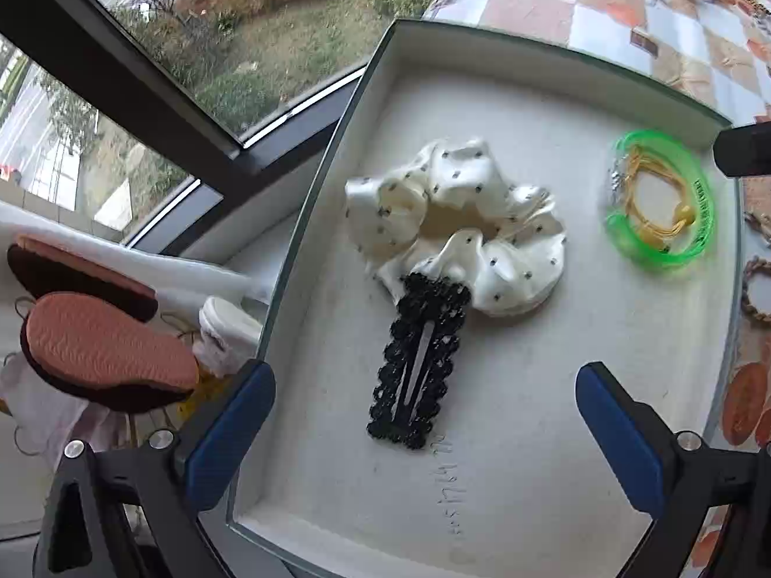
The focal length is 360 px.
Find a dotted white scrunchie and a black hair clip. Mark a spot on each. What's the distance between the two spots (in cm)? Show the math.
Dotted white scrunchie: pixel (450, 185), depth ≈ 14.4 cm
Black hair clip: pixel (401, 417), depth ≈ 14.9 cm
Gap in the image plane ≈ 10.2 cm
Depth gap = 14.9 - 14.4 = 0.5 cm
Distance = √(gap in the image plane² + depth gap²) = √(10.2² + 0.5²) = 10.2 cm
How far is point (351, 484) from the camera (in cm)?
15.7
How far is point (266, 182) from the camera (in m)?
0.683
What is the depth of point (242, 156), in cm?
64.0
